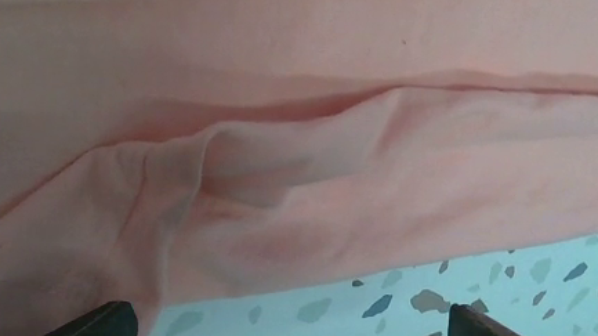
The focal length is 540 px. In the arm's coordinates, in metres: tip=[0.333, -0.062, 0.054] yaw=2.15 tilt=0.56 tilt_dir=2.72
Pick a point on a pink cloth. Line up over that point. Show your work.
Pink cloth: pixel (149, 97)
Where the gripper would land: (236, 242)
Offset right in the picture ≈ -0.020 m
Offset up in the picture ≈ 0.051 m
Picture right, in the arm's axes = (cos(yaw), sin(yaw)) = (cos(2.15), sin(2.15)) = (-0.547, 0.837)
Picture up, in the arm's axes = (-sin(yaw), cos(yaw)) = (-0.837, -0.547)
Move = offset right × picture right + offset up × picture up = -0.020 × (-0.547, 0.837) + 0.051 × (-0.837, -0.547) = (-0.032, -0.045) m
Goal = tip + move = (0.333, -0.062) + (-0.032, -0.045) = (0.301, -0.107) m
Distance to move = √((-0.032)² + (-0.045)²) = 0.055 m
Lined up before moving (within 0.02 m)? 0.055 ≥ 0.02, so no
